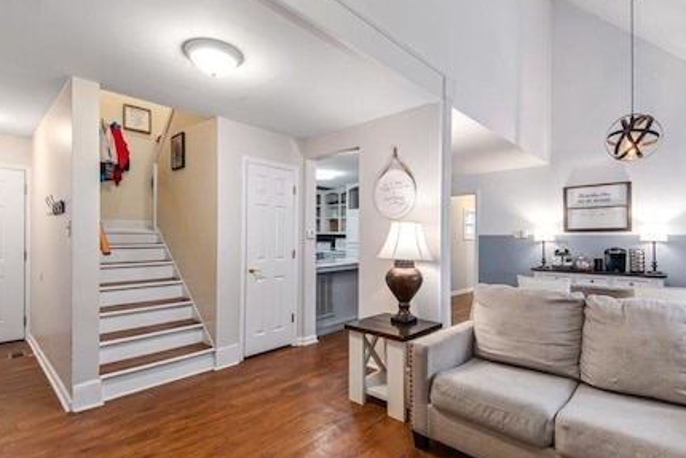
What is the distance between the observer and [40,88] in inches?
112

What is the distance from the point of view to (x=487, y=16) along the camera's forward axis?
374 cm

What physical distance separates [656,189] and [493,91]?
8.69ft

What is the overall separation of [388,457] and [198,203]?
2.89 metres

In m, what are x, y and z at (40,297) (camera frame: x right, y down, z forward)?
(-2.91, 0.67, 3.58)

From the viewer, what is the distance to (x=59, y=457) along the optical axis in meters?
2.01

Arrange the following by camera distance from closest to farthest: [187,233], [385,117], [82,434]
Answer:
[82,434] < [385,117] < [187,233]

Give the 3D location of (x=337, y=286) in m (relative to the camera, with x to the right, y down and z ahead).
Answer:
(-0.06, 0.74, 4.65)

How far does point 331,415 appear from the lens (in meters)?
2.46

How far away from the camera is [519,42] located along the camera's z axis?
4.42m

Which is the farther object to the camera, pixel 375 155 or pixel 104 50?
pixel 375 155

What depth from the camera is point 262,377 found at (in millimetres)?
3112

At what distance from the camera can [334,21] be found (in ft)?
6.79

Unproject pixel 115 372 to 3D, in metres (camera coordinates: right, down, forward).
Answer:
(-1.69, 1.08, 2.74)

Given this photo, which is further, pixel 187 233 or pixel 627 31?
pixel 627 31

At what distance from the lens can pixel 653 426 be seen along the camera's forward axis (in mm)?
1422

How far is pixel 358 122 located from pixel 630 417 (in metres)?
2.85

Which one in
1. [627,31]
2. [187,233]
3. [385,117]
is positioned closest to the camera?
[385,117]

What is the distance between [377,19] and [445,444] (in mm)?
2574

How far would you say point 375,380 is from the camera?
2.82 m

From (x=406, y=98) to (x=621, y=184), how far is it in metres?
3.74

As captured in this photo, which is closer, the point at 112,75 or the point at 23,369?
the point at 112,75

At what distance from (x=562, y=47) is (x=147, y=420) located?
21.6 ft
